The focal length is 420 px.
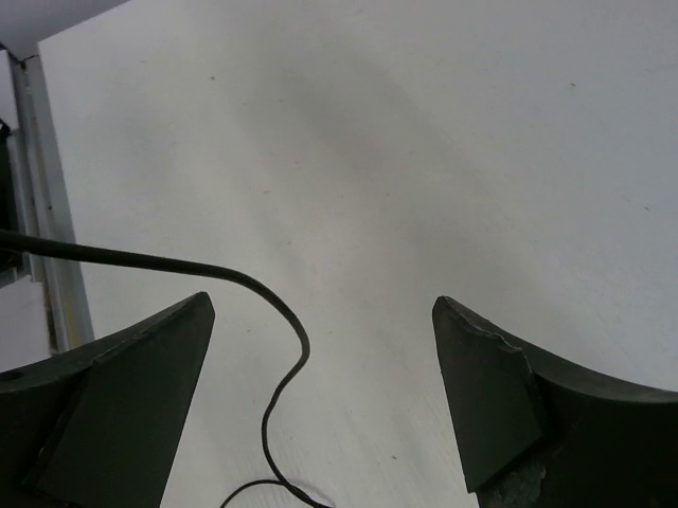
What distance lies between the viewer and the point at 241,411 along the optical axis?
1.087 feet

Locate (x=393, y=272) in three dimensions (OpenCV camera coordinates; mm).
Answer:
(47, 11, 362)

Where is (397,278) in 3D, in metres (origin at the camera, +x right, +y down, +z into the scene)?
(0.050, 0.016, 0.358)

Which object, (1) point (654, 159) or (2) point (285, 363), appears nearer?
(2) point (285, 363)

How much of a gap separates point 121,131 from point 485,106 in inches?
16.66

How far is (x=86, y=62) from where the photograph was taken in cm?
57.5

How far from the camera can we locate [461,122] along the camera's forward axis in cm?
42.1

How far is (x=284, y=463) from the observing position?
1.014 ft

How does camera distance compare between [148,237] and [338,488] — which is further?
[148,237]

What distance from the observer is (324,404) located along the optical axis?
1.058ft

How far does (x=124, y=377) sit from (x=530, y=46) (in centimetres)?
51.5

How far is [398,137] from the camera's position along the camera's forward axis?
1.397ft

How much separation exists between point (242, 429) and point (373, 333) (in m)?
0.128

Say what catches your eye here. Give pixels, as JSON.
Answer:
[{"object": "cable", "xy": [127, 258]}]

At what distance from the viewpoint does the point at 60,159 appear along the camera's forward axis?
1.631 ft

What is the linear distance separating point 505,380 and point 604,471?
3.0 centimetres

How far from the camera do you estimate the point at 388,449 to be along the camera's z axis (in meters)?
0.301

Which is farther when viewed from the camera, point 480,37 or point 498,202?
point 480,37
